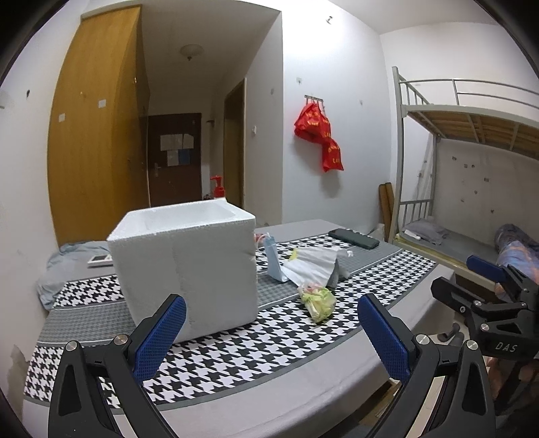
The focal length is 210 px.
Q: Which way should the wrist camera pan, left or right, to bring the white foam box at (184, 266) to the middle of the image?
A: Left.
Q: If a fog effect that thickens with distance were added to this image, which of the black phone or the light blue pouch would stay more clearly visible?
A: The light blue pouch.
